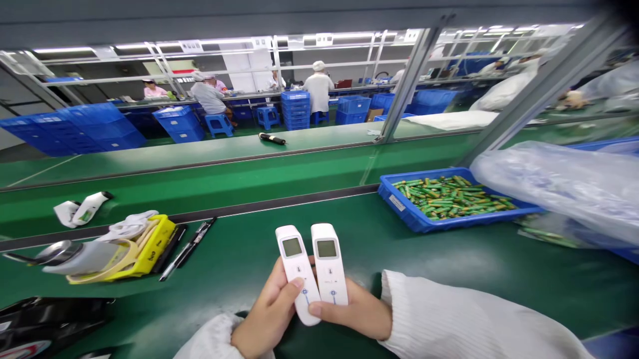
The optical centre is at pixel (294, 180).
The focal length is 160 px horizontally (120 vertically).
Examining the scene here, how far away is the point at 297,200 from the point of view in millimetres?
431

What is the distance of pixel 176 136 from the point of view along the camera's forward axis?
107.55 inches

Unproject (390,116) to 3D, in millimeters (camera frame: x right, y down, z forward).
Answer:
(390, -344, 633)

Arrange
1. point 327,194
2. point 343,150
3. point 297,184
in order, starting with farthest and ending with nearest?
point 343,150, point 297,184, point 327,194

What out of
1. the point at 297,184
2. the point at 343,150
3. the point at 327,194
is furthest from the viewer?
the point at 343,150

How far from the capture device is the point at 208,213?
404mm

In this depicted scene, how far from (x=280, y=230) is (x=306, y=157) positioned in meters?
0.520

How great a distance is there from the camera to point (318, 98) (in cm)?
282.5

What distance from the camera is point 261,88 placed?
362.8 centimetres

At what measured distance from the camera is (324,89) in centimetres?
281.0

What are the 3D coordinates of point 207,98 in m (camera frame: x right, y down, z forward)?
(-1.457, -1.815, 2.603)

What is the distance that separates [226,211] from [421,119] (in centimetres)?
130.6

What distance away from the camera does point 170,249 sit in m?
0.327

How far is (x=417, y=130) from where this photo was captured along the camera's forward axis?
0.987 meters

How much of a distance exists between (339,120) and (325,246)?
3614mm

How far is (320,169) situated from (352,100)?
2950mm

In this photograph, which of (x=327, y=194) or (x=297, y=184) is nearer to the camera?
(x=327, y=194)

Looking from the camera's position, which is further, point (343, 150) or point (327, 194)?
point (343, 150)

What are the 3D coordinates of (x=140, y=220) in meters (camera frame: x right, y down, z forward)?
(-0.332, 0.117, 0.335)

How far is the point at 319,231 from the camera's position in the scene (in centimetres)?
22.8

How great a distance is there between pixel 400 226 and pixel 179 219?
533mm

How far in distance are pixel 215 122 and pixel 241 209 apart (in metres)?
3.204
